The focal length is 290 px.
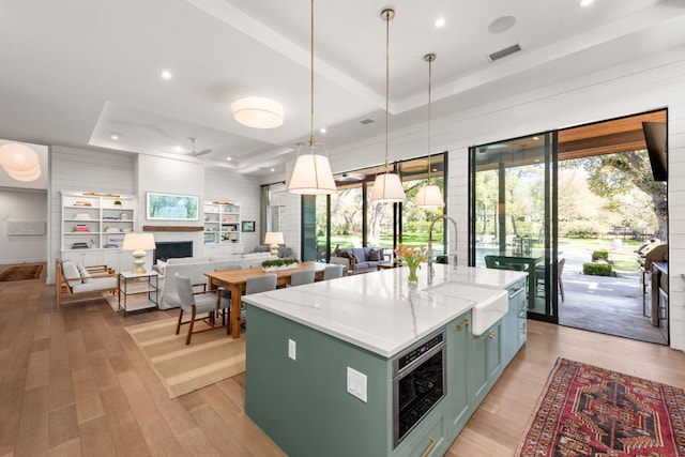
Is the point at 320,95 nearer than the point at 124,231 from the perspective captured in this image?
Yes

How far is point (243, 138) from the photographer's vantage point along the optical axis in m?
6.58

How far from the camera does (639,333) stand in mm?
3623

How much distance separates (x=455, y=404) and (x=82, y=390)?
9.68 ft

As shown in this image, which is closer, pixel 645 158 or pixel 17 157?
pixel 17 157

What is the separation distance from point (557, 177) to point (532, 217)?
0.61m

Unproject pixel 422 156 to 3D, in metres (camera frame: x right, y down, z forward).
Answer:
(1.44, -1.30, 5.32)

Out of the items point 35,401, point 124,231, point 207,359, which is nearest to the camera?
point 35,401

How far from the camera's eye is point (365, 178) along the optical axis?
7.47 metres

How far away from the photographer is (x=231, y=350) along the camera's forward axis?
3281mm

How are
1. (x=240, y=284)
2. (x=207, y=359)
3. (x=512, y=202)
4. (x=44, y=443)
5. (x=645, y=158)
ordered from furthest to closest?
(x=645, y=158) → (x=512, y=202) → (x=240, y=284) → (x=207, y=359) → (x=44, y=443)

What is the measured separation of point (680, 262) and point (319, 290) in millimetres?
3836

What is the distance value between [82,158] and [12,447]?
282 inches

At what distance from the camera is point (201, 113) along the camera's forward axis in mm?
4637

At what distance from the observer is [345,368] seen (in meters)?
1.39

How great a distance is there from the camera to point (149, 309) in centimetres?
476

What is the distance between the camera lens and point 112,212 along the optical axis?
749cm

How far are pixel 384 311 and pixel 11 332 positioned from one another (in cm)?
490

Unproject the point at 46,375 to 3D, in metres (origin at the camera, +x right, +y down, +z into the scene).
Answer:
(-2.70, 1.34, 2.69)

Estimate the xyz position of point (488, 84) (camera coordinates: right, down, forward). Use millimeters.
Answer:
(1888, -1867, 3805)

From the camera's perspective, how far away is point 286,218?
8.16m

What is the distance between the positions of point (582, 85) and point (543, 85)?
0.42 metres

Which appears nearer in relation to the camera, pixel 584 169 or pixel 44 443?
pixel 44 443
